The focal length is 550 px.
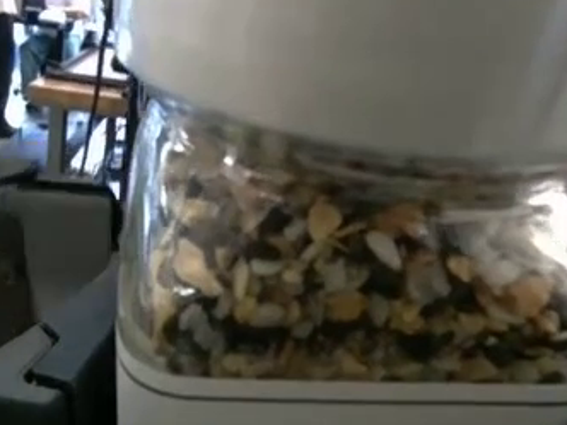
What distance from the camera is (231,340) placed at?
2.03 inches

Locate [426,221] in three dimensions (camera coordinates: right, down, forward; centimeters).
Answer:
(1.3, 0.1, 5.3)

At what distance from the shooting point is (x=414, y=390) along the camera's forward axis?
0.182 ft

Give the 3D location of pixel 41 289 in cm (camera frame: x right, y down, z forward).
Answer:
(-6.8, 2.2, 15.0)

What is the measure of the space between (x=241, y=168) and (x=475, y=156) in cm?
2.1

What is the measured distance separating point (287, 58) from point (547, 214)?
3.0 cm

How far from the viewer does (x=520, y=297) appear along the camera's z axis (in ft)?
0.178

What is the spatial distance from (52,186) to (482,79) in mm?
126

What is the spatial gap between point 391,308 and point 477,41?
24 millimetres

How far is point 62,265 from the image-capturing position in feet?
0.482

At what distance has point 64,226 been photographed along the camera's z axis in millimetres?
144

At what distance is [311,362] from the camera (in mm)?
54

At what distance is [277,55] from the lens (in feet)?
0.151

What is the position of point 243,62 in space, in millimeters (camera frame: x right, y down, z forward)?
(-4, -13, 47)

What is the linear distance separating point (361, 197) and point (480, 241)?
0.038 ft

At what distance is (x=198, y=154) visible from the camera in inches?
2.09

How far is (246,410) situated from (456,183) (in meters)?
0.029

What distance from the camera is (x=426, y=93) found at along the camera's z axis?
4.7cm
